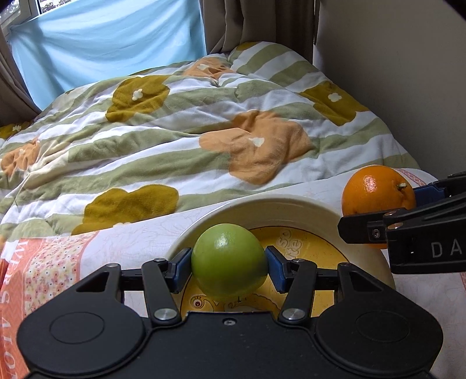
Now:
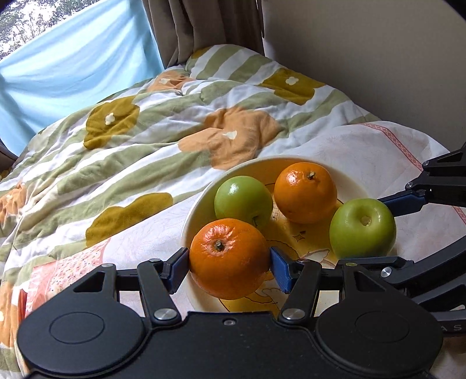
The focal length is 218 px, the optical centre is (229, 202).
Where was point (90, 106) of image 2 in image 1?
[122, 77]
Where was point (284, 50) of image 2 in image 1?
[333, 63]
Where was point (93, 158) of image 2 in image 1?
[110, 131]
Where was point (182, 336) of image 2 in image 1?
on the gripper
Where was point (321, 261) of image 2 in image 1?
hidden
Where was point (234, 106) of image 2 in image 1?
[268, 110]
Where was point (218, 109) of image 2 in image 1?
[251, 110]
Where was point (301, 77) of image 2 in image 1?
[344, 96]
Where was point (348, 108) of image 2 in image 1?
[387, 142]
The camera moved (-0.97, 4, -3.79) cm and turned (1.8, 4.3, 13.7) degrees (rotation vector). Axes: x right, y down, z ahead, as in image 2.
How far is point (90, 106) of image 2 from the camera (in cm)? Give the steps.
Match in image 1: (122, 77)
Lens distortion: too large to triangulate
Depth by eye ≈ 72.1 cm
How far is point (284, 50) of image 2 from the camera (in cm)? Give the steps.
Match in image 1: (333, 63)
Lens distortion: too large to triangulate
Depth by eye ≈ 96.5 cm
